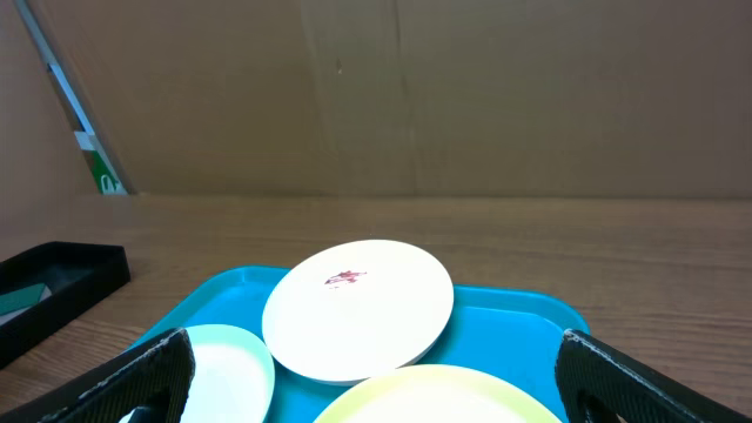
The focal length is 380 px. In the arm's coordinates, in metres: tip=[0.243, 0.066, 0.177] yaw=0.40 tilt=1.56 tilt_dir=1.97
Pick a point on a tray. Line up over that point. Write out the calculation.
Tray: pixel (516, 316)
Spot straight below the gripper: below the picture
Offset right in the picture ≈ 0.111 m
Offset up in the picture ≈ 0.212 m
Picture right, in the arm's axes = (cos(yaw), sin(yaw)) = (cos(0.40), sin(0.40)) = (0.921, 0.389)
Picture up, in the arm's axes = (-sin(yaw), cos(yaw)) = (-0.389, 0.921)
Move = offset right × picture right + offset up × picture up = 0.111 × (0.921, 0.389) + 0.212 × (-0.389, 0.921) = (0.020, 0.238) m
Goal = tip + move = (0.243, 0.066) + (0.020, 0.238) = (0.263, 0.304) m
Length of the move = √(0.020² + 0.238²) = 0.239 m
Lined up to begin with (within 0.02 m)? 0.239 ≥ 0.02, so no
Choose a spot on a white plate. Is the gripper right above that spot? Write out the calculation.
White plate: pixel (357, 308)
Spot straight below the gripper: below the picture
Offset right in the picture ≈ -0.041 m
Offset up in the picture ≈ 0.244 m
Picture right, in the arm's axes = (cos(yaw), sin(yaw)) = (cos(0.40), sin(0.40)) = (0.921, 0.389)
Picture up, in the arm's axes = (-sin(yaw), cos(yaw)) = (-0.389, 0.921)
Move = offset right × picture right + offset up × picture up = -0.041 × (0.921, 0.389) + 0.244 × (-0.389, 0.921) = (-0.133, 0.209) m
Goal = tip + move = (0.243, 0.066) + (-0.133, 0.209) = (0.110, 0.275) m
Length of the move = √((-0.133)² + 0.209²) = 0.248 m
Lined up (within 0.02 m)? 0.248 ≥ 0.02, so no
